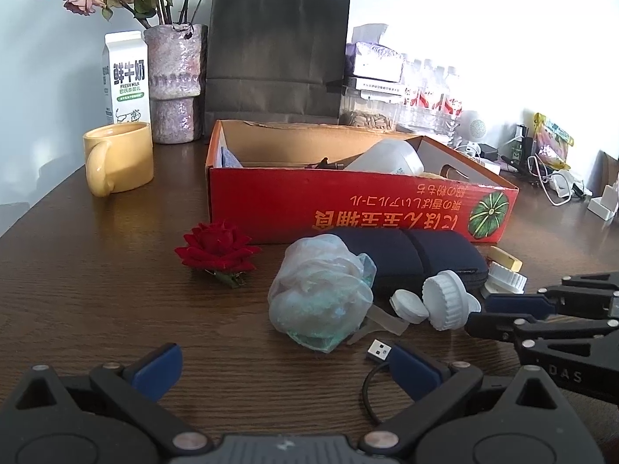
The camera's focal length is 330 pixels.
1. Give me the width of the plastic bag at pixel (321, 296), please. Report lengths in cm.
5.6 cm
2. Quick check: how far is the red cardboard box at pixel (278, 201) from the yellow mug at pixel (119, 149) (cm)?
22.7 cm
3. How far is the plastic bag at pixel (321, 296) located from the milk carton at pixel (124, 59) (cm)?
53.2 cm
